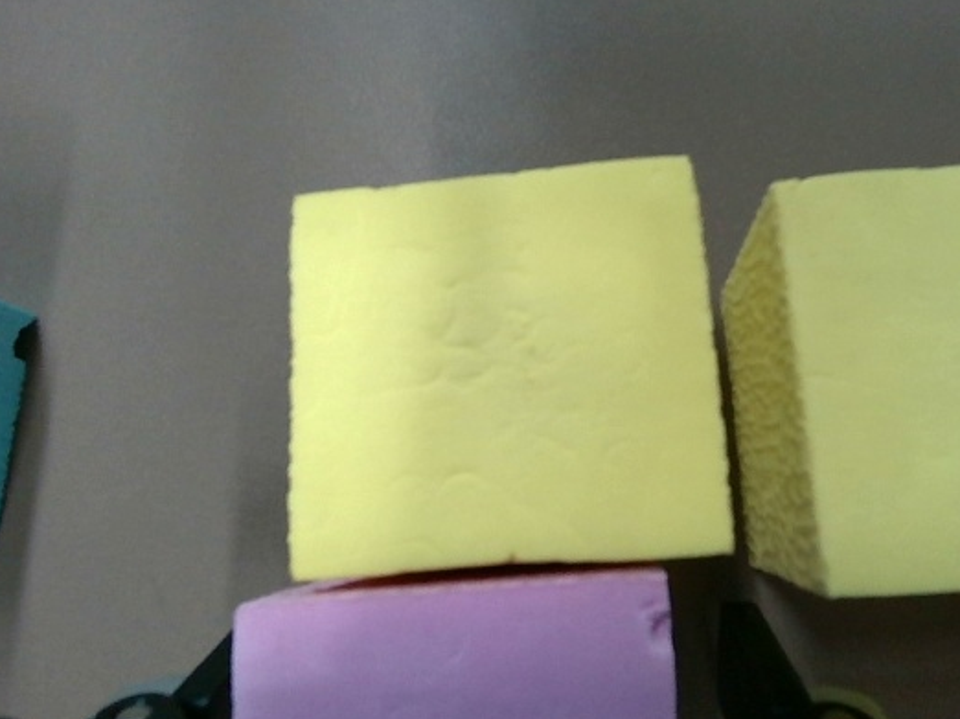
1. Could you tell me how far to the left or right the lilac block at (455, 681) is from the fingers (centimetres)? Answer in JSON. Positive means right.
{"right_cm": -0.3}
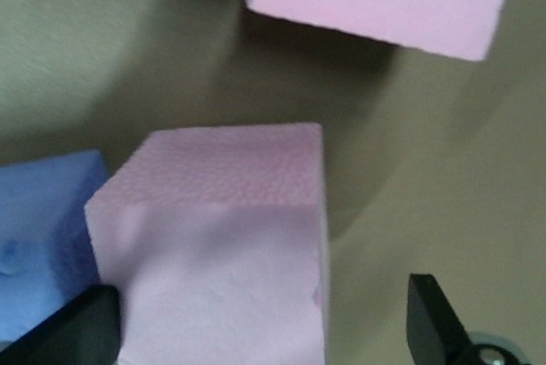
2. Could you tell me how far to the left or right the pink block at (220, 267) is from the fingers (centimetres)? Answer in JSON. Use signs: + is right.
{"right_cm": -0.9}
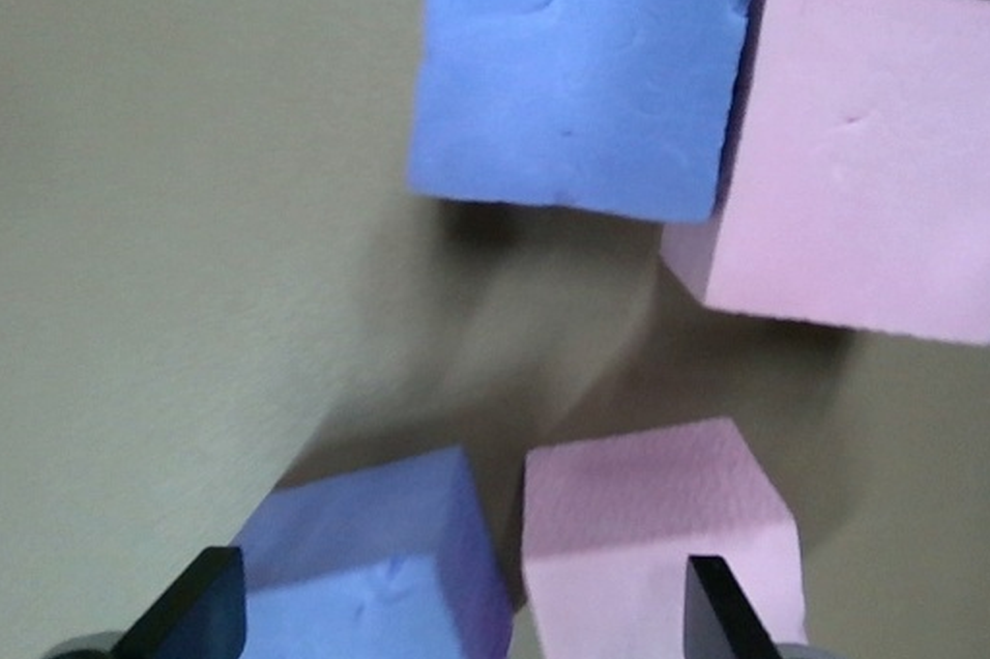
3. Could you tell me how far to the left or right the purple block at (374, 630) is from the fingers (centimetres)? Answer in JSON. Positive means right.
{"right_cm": -2.0}
